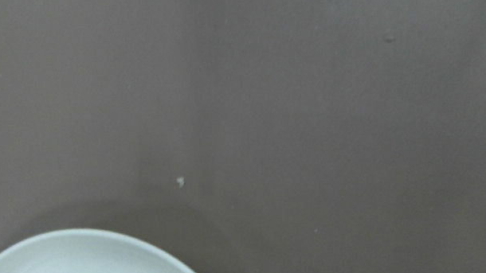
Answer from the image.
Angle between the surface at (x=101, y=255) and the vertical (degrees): 53 deg
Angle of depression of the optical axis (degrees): 79 deg
